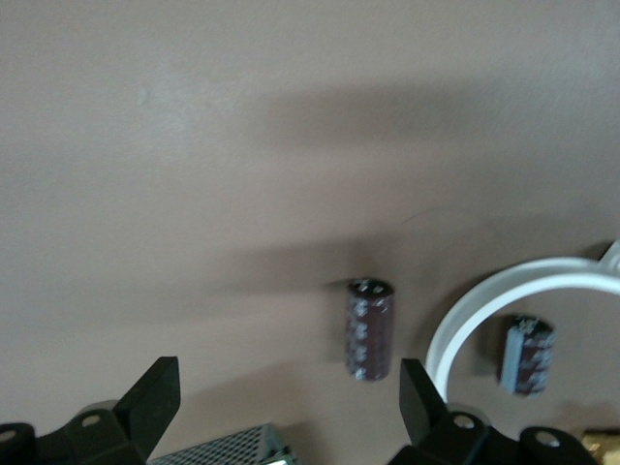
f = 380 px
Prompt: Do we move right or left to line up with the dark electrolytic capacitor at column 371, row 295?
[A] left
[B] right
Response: B

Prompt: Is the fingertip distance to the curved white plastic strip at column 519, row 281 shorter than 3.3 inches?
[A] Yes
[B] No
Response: B

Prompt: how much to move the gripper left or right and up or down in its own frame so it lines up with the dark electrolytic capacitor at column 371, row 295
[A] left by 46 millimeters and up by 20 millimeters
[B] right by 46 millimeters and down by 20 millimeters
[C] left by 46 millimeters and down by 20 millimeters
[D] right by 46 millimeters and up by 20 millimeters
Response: D

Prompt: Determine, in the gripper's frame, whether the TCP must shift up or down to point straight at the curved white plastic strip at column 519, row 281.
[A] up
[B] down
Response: A

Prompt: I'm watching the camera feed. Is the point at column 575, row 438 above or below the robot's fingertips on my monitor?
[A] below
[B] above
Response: A

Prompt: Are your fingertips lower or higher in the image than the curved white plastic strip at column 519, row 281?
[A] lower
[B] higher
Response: A

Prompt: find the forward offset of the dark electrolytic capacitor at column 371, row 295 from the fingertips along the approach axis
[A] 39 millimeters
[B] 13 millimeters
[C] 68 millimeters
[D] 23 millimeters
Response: C

